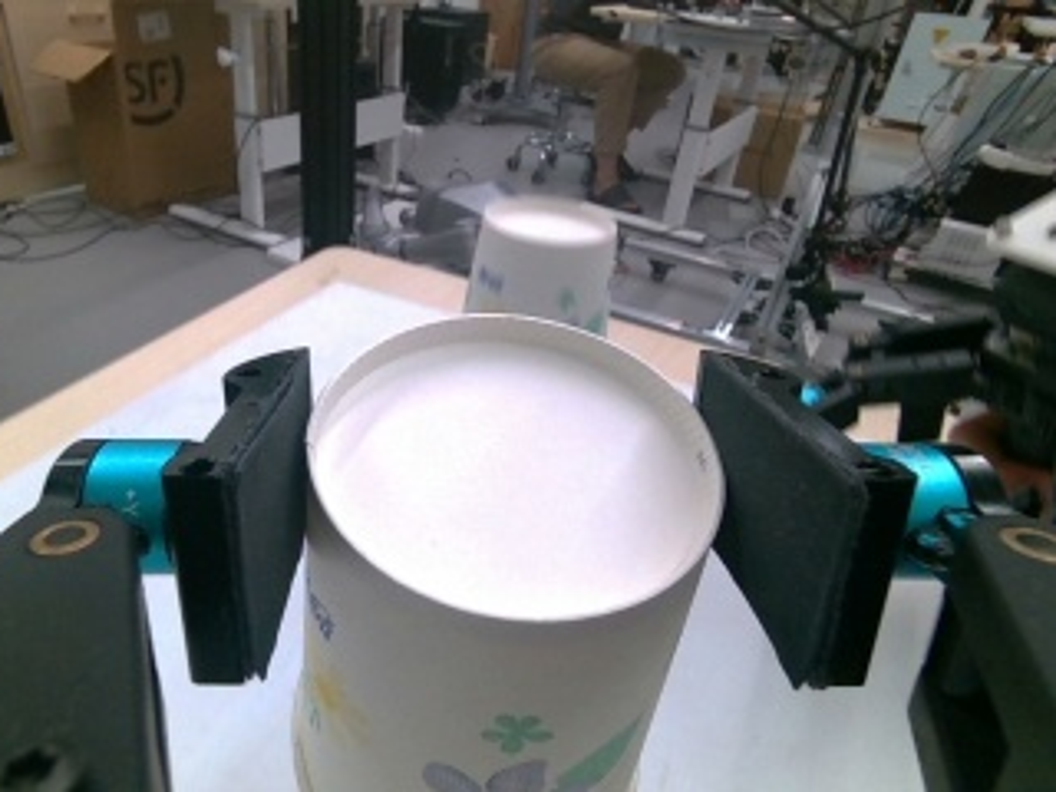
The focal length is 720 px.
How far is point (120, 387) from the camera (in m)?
0.487
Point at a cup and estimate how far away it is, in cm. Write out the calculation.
Pixel: (513, 463)
Opposite edges: (309, 548), (701, 567)
Span in pixels = √((701 - 309)² + (567 - 548)²) = 392 px
Real span ≈ 4.8 cm
Depth = focal length × real span / span in pixels = 720 × 4.8 / 392 = 8.8 cm
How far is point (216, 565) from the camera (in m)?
0.076
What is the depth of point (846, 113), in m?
1.510
